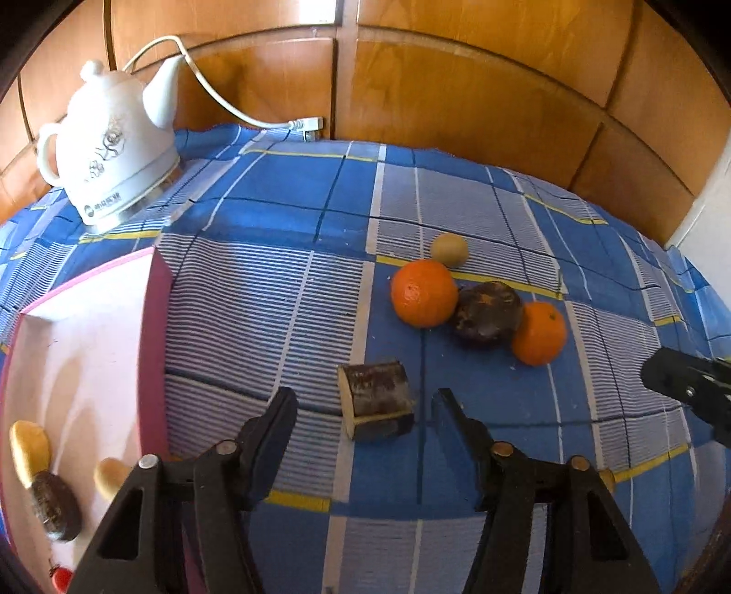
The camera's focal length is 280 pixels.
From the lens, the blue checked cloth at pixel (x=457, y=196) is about 255 millimetres away.
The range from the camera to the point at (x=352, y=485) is 115 millimetres.
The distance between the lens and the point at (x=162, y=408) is 114 millimetres.
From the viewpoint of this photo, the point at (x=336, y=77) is 258 millimetres away.
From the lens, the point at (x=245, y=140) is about 301 millimetres away.
